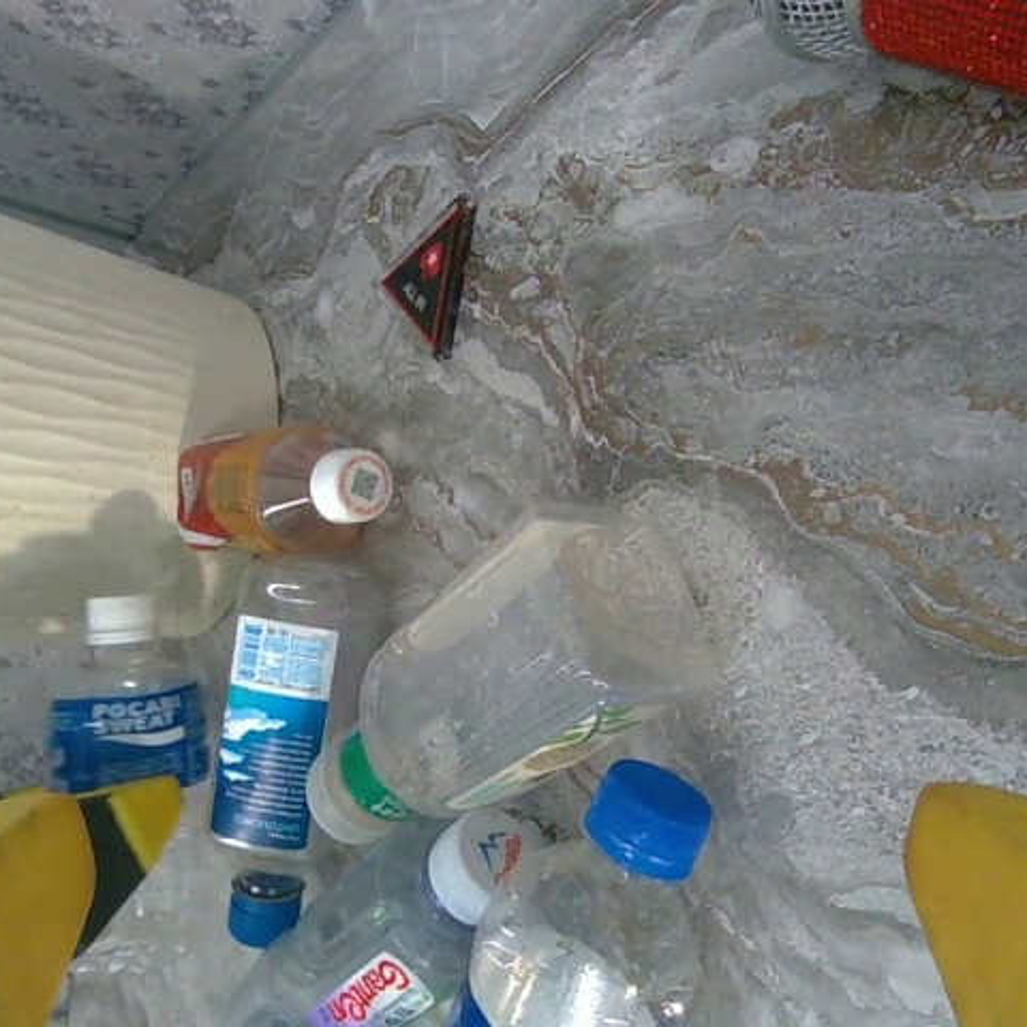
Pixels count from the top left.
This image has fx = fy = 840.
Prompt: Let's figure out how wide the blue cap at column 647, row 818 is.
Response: 29 mm

